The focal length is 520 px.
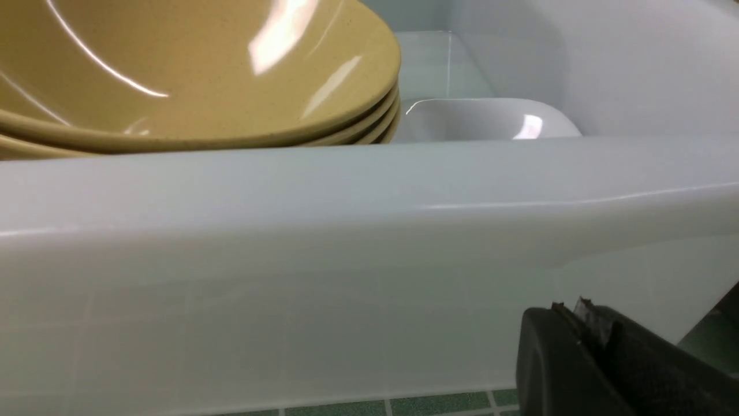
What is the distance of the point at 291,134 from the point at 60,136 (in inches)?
3.00

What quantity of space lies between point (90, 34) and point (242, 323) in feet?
0.748

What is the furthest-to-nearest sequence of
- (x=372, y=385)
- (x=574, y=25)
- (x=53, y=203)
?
(x=574, y=25)
(x=372, y=385)
(x=53, y=203)

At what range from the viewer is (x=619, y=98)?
0.317 meters

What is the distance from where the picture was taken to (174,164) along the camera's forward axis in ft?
0.441

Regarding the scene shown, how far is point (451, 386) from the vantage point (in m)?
0.236

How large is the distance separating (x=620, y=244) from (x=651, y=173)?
0.071 feet

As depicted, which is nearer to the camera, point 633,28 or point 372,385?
point 372,385

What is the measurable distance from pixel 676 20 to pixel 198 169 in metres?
0.254

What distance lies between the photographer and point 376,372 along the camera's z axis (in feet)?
0.696

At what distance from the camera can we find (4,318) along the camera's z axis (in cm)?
13.9

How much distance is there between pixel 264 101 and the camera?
12.71 inches

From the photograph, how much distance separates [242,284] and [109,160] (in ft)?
0.153

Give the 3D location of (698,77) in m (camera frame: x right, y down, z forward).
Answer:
(0.158, -0.066, 0.253)

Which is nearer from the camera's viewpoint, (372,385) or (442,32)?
(372,385)

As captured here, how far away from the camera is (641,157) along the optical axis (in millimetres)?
150

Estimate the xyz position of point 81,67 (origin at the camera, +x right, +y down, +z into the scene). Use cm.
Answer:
(-16.1, -8.2, 29.1)

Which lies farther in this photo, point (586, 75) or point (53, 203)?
point (586, 75)

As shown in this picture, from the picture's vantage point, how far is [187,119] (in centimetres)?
31.3

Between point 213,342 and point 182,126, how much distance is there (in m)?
0.176

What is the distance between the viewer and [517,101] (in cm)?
34.8

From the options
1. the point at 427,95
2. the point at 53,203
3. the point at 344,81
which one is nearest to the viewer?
the point at 53,203

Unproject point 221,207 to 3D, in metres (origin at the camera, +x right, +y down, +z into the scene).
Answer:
(-0.036, -0.002, 0.126)
